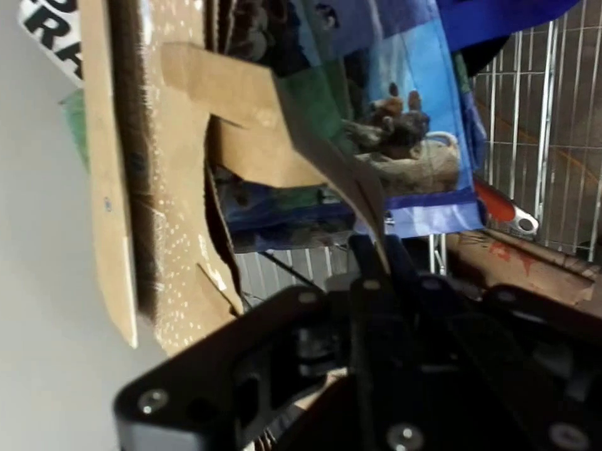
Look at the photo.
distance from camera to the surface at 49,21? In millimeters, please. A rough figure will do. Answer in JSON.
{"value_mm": 485}
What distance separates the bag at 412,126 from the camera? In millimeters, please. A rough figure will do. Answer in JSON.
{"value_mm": 331}
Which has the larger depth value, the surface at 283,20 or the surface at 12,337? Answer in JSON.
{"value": "surface at 12,337"}
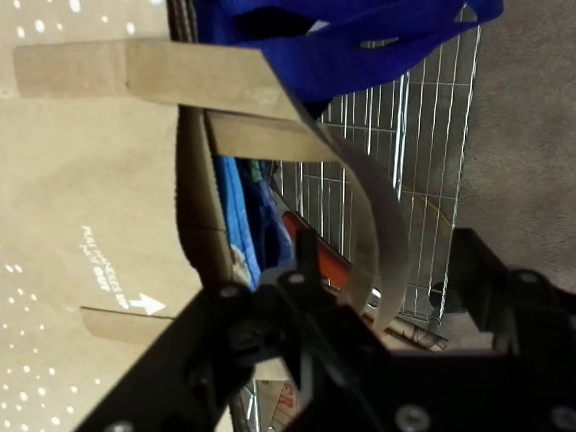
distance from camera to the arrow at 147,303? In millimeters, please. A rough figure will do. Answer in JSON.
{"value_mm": 194}
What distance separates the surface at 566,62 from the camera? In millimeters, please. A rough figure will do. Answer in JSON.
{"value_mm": 936}
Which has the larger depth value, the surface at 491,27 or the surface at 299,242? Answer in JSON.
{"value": "surface at 491,27"}
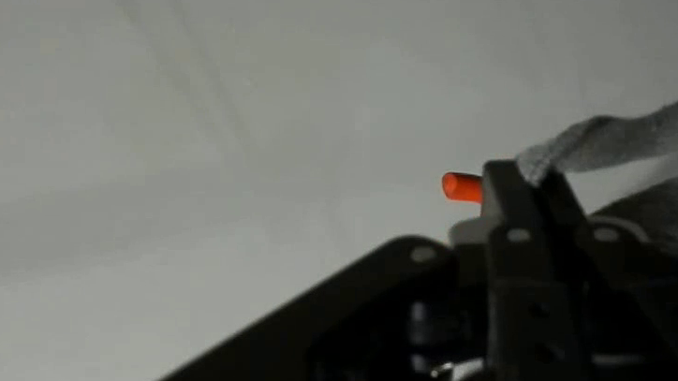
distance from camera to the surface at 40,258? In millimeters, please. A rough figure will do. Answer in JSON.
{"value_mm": 732}
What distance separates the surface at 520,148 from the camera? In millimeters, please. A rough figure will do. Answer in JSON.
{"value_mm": 892}
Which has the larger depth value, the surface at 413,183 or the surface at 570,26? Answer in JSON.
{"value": "surface at 570,26"}
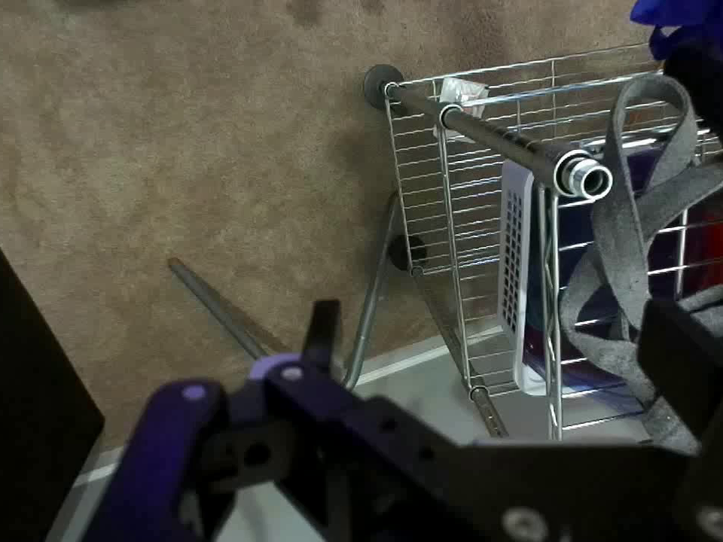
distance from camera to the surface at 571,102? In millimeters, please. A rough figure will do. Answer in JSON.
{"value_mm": 1304}
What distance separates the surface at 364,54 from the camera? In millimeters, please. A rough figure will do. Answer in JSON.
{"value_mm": 1223}
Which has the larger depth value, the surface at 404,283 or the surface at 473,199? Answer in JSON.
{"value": "surface at 404,283"}
